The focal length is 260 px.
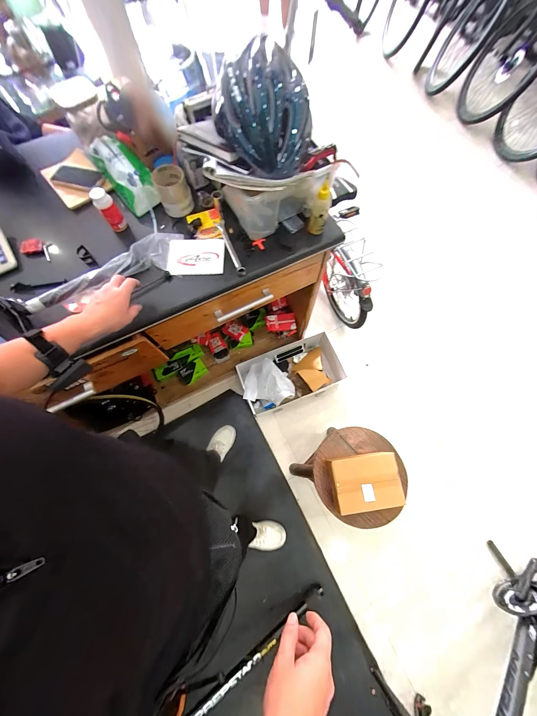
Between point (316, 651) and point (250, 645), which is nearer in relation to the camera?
point (316, 651)

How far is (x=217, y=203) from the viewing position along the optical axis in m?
0.703

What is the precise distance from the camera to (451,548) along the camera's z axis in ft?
4.202

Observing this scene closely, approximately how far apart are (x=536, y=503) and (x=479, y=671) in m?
0.782

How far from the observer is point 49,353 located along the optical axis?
0.431 meters

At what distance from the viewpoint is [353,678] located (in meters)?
1.018

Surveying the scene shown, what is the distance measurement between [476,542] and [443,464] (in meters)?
0.359

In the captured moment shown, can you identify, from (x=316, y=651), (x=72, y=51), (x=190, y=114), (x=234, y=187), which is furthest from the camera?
(x=72, y=51)

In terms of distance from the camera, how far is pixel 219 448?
50.36 inches

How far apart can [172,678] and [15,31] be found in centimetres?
281.9

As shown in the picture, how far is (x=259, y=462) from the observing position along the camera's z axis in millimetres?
1381

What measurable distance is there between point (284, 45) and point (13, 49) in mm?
1856

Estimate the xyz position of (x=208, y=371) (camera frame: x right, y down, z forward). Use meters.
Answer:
(-0.315, 0.069, 1.355)

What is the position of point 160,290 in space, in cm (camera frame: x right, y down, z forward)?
(-27.8, -17.3, 66.1)

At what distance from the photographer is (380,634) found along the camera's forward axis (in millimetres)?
1118

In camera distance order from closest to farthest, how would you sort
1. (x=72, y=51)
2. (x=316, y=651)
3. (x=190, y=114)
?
(x=316, y=651)
(x=190, y=114)
(x=72, y=51)

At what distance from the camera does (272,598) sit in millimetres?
1150

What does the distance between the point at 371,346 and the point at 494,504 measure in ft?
3.307

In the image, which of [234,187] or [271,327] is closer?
[234,187]

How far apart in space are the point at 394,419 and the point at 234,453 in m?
0.996

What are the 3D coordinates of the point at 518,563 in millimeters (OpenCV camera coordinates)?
(1145, 943, 1184)

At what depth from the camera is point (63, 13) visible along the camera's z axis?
4.349 feet
